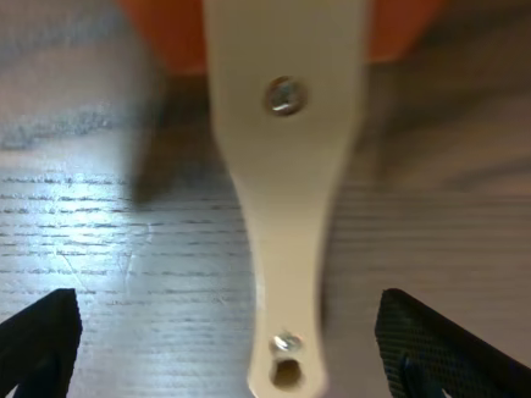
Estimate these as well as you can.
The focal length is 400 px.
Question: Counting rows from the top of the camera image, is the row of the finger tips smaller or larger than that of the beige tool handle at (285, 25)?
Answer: larger

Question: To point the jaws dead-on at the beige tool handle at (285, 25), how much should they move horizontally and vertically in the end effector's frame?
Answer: right 0.011 metres / up 0.066 metres

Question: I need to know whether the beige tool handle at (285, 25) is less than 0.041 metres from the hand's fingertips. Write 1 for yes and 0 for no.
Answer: 0

